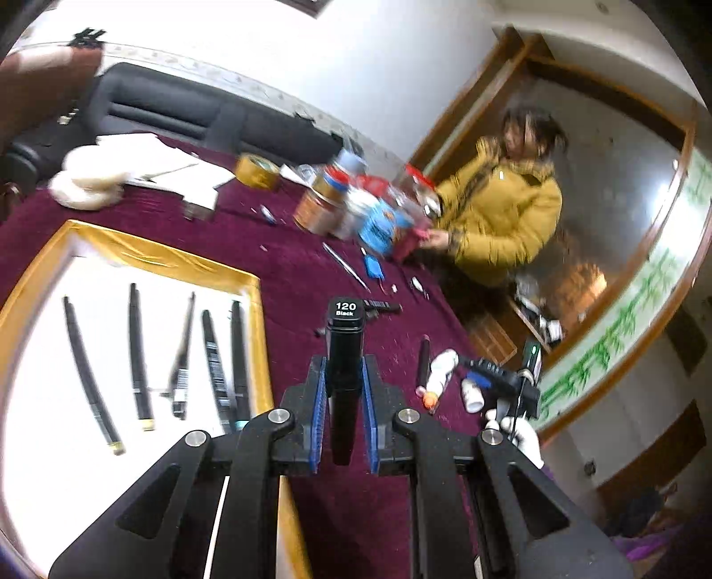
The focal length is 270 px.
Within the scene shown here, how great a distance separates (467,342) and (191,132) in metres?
1.479

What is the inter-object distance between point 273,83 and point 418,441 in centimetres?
178.8

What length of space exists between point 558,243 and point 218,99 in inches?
73.34

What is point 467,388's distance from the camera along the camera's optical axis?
0.417m

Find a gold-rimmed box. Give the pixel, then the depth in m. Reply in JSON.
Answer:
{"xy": [147, 256], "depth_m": 0.225}

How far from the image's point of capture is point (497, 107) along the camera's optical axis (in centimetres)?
120.8

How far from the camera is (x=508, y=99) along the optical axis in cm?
116.9

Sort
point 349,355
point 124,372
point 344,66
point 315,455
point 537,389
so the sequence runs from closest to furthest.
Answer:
point 315,455
point 349,355
point 124,372
point 537,389
point 344,66

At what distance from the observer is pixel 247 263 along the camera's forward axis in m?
0.362

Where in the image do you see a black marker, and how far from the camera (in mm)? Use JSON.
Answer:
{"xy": [343, 351], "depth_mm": 104}

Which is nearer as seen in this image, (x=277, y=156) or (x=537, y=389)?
(x=537, y=389)

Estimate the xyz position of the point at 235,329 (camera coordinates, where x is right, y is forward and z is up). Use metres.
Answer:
(-0.105, 0.254, -0.036)

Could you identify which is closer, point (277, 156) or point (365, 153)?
point (277, 156)

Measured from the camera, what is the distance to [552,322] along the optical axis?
903mm

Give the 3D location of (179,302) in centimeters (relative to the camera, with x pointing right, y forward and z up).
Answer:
(-16.3, 23.9, -0.9)

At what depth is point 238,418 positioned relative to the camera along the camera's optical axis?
7.37 inches

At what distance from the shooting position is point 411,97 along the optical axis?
1493 mm

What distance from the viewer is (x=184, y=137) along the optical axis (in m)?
1.056

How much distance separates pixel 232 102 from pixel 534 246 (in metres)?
1.512
